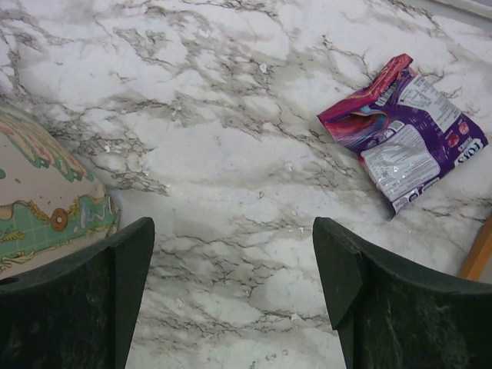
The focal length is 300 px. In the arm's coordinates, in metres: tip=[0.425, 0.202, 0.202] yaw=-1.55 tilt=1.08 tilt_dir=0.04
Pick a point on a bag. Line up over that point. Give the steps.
Bag: at (46, 200)
Where the gripper would land: (245, 236)
Error right in the picture ≈ -0.145 m
Error up in the picture ≈ 0.023 m
Picture right, in the arm's axes = (cos(yaw), sin(yaw)) = (cos(-1.55), sin(-1.55)) = (0.021, -1.000)
Picture up, in the arm's axes = (-sin(yaw), cos(yaw)) = (1.000, 0.021)
Move = error right · picture right + error up · picture up = -0.145 · (0.021, -1.000) + 0.023 · (1.000, 0.021) = (0.020, 0.145) m
Target = tip + move = (0.425, 0.202) + (0.020, 0.145) = (0.445, 0.347) m
Length of the move = √(0.020² + 0.145²) = 0.146 m
Lined up before the move (within 0.02 m)? 0.146 ≥ 0.02, so no
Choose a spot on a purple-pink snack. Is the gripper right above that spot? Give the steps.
Purple-pink snack: at (403, 131)
Where the gripper would land: (245, 236)
Error right in the picture ≈ 0.156 m
Error up in the picture ≈ 0.096 m
Picture right, in the arm's axes = (cos(yaw), sin(yaw)) = (cos(-1.55), sin(-1.55)) = (0.021, -1.000)
Picture up, in the arm's axes = (-sin(yaw), cos(yaw)) = (1.000, 0.021)
Move = error right · picture right + error up · picture up = 0.156 · (0.021, -1.000) + 0.096 · (1.000, 0.021) = (0.099, -0.154) m
Target = tip + move = (0.425, 0.202) + (0.099, -0.154) = (0.524, 0.048) m
Length of the move = √(0.099² + (-0.154)²) = 0.183 m
Lined up (within 0.02 m)? 0.183 ≥ 0.02, so no
